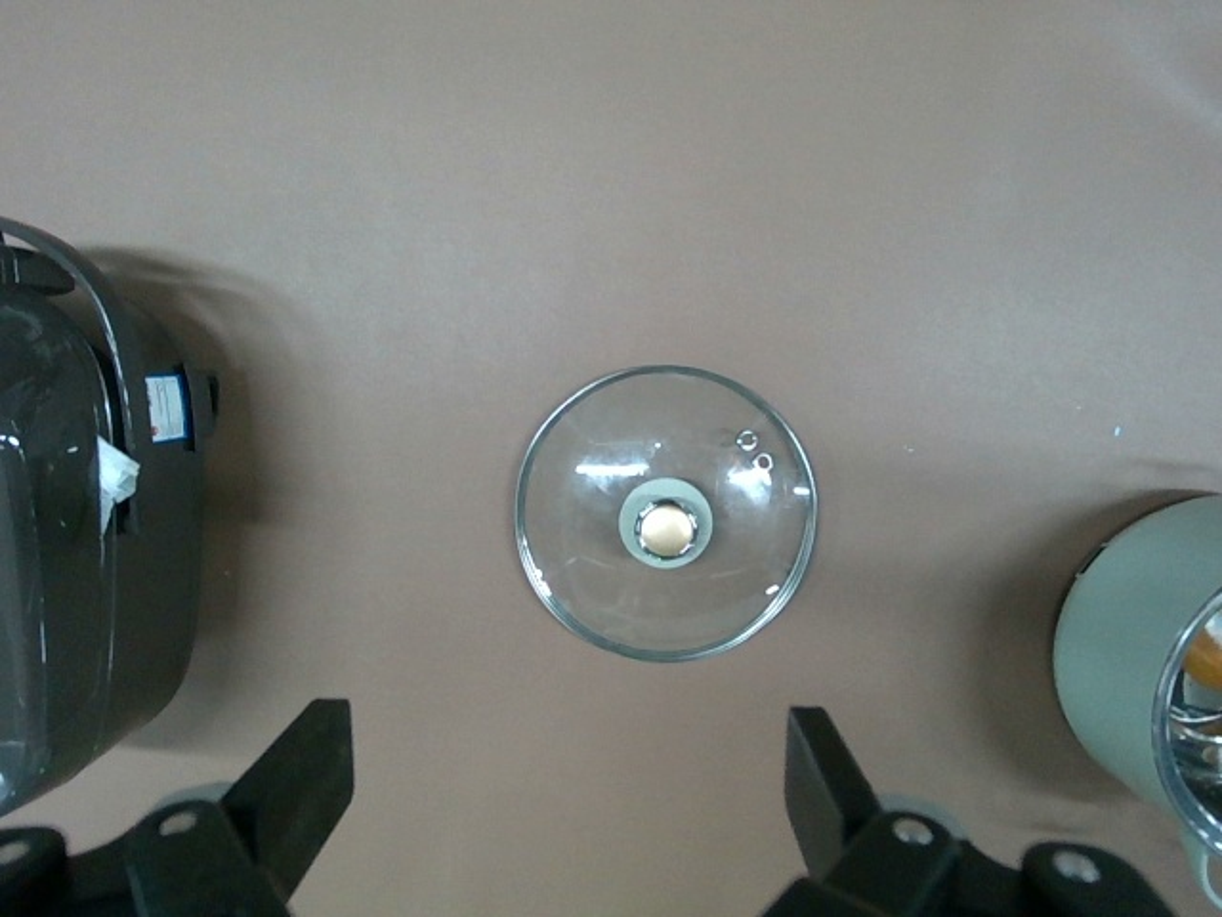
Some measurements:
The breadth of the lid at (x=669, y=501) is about 24.0 cm.
